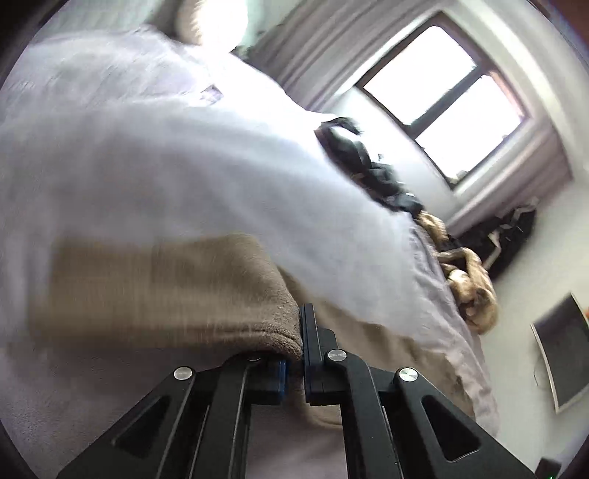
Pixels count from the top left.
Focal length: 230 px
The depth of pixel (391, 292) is thirty-eight centimetres.
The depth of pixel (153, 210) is fifteen centimetres.
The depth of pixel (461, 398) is thirty-two centimetres.
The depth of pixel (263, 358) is eight centimetres.
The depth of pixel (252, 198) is twenty-four centimetres.
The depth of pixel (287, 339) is eight centimetres.
